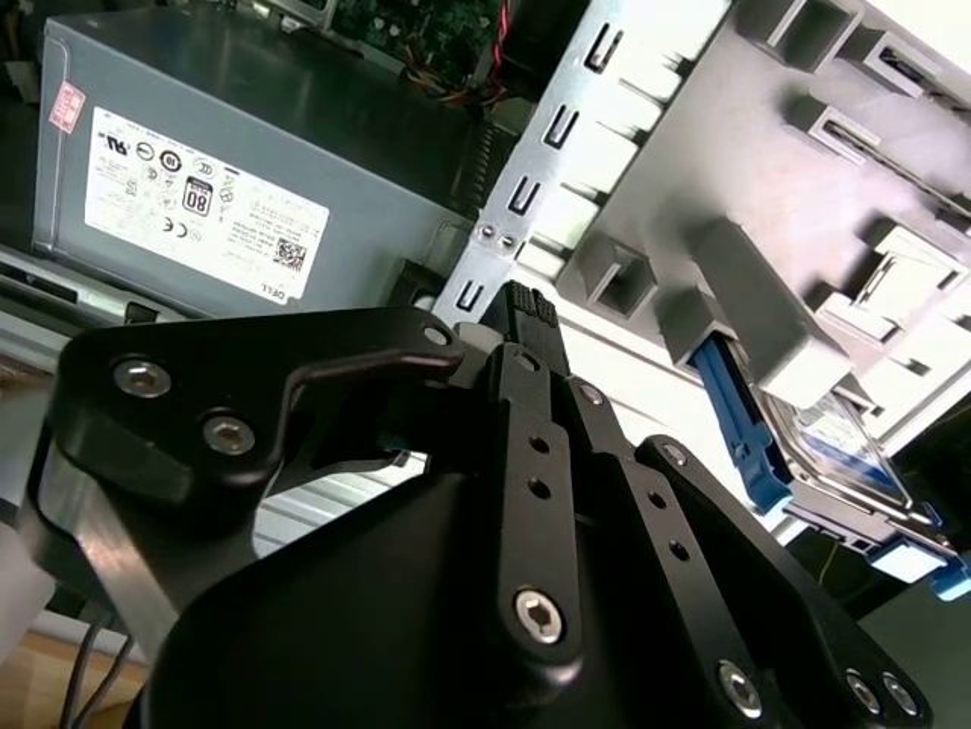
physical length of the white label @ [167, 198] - 7.7 cm.
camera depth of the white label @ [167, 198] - 20.0 cm.
